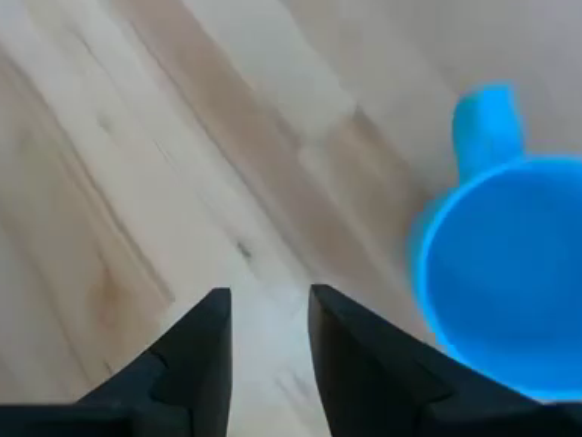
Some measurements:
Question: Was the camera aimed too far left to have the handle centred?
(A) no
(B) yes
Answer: (B) yes

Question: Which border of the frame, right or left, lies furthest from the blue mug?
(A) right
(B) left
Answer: (B) left

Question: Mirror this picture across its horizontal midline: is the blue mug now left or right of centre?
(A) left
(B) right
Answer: (B) right

